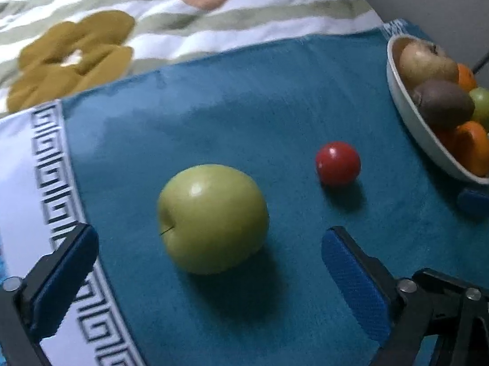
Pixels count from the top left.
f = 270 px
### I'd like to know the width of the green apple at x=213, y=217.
0.051 m

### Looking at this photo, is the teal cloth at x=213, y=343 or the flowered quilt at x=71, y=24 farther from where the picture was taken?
the flowered quilt

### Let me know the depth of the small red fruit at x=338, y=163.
0.161 m

